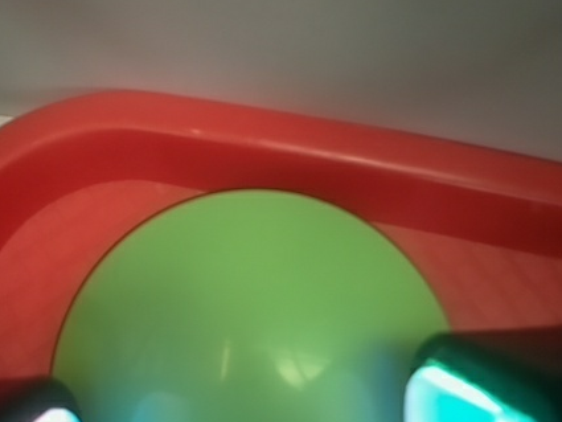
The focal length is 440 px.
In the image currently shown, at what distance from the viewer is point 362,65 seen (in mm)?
91

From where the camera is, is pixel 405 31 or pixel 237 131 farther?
pixel 237 131

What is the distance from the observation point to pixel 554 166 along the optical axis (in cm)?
10.7

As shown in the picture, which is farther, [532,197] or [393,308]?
[532,197]

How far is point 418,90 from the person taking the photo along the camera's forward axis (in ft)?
0.311

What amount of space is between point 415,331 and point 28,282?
0.091 m

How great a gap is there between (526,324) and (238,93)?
0.298ft

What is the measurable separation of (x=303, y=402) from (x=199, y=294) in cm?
2.5

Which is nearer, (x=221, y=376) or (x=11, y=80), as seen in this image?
(x=221, y=376)

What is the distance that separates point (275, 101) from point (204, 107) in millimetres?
17

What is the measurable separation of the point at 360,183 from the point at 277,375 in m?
0.055

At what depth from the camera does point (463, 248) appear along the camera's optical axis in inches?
4.49

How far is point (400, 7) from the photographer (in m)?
0.078

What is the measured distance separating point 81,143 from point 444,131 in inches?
3.40

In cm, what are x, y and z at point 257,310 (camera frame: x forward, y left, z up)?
(7.2, 0.4, -1.6)

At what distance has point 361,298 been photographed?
7.5cm

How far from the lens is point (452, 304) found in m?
0.109

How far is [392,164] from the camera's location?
0.342ft

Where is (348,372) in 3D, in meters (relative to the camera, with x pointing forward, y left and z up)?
(0.070, -0.011, -0.026)

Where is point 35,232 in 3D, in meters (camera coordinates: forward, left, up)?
(0.107, 0.063, -0.005)

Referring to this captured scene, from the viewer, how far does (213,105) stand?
10.6 centimetres
